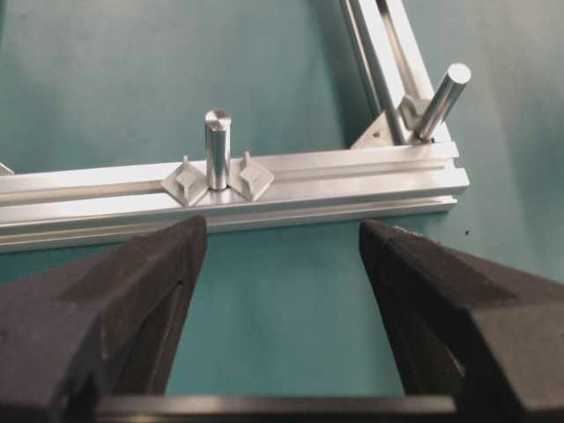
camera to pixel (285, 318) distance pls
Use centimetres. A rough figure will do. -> Approx. 30 centimetres
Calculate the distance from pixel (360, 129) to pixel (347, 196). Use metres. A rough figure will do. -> Approx. 0.08 metres
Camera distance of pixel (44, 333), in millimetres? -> Approx. 88 millimetres
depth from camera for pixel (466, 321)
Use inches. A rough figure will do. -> Approx. 4 inches
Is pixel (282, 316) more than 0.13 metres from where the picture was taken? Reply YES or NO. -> YES
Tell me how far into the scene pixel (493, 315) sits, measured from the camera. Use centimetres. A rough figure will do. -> Approx. 9 centimetres
